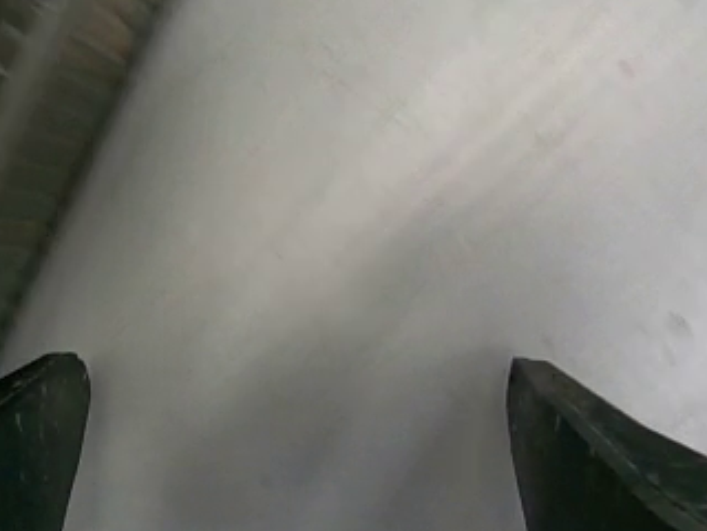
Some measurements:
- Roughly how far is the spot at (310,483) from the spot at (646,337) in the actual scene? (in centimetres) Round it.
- ~7 centimeters
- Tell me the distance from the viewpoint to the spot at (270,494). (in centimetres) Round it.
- ~16 centimeters
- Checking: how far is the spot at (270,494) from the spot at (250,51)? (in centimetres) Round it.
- ~8 centimeters
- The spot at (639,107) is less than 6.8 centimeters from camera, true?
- no
